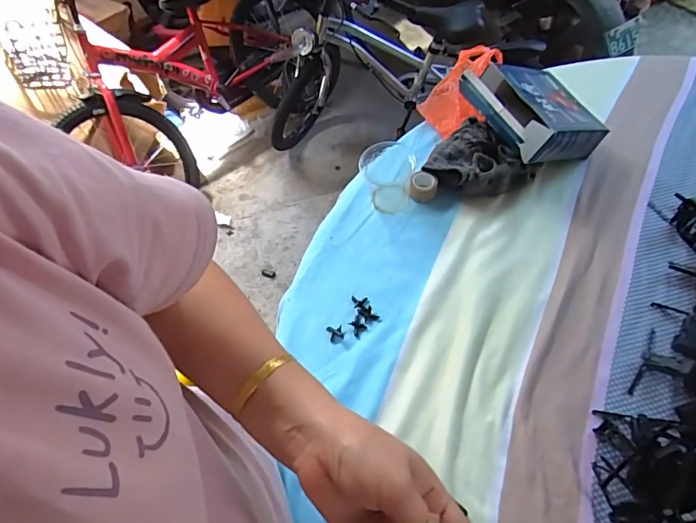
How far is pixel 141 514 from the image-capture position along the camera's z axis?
0.579 ft

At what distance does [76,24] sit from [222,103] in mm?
545

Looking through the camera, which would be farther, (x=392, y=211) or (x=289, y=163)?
(x=289, y=163)

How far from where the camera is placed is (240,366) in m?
0.322

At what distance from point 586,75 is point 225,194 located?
1402 mm

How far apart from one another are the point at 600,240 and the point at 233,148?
1719 millimetres

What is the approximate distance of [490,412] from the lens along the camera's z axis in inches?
18.86

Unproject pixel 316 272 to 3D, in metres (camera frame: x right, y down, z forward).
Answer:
(-0.041, 0.015, 0.595)

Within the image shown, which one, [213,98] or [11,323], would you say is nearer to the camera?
[11,323]

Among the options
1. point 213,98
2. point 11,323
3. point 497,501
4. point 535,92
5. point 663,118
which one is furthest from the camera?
point 213,98

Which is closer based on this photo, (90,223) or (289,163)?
(90,223)

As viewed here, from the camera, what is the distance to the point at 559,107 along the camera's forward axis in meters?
0.621

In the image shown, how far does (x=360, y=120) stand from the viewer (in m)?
2.015

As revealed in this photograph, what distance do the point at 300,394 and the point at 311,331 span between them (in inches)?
9.99

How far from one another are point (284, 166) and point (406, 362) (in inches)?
59.35

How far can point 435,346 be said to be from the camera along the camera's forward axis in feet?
1.699

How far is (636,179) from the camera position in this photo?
25.07 inches

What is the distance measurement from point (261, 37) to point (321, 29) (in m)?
0.517

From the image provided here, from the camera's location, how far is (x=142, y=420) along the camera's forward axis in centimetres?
19.6

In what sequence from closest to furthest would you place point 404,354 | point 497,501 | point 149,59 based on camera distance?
point 497,501, point 404,354, point 149,59

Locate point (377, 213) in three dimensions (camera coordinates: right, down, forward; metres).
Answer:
(0.042, -0.067, 0.633)

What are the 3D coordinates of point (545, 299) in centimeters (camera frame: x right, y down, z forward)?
(23.6, 4.6, 54.4)

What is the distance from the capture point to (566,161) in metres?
0.662
